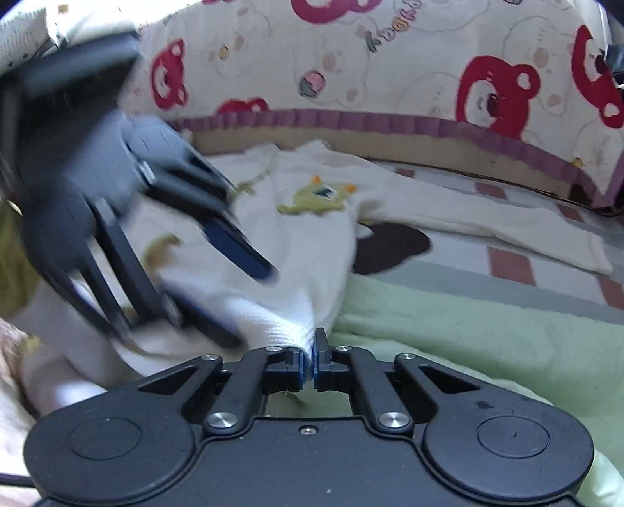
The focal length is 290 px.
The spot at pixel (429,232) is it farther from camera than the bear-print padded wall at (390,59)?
No
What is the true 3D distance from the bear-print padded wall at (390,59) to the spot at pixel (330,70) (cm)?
Straight line: 14.0 cm.
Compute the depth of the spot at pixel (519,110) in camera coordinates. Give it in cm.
Approximately 39.8 cm.
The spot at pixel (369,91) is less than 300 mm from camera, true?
No
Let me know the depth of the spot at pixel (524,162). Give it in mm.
453 mm.
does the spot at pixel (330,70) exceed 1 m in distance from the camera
No
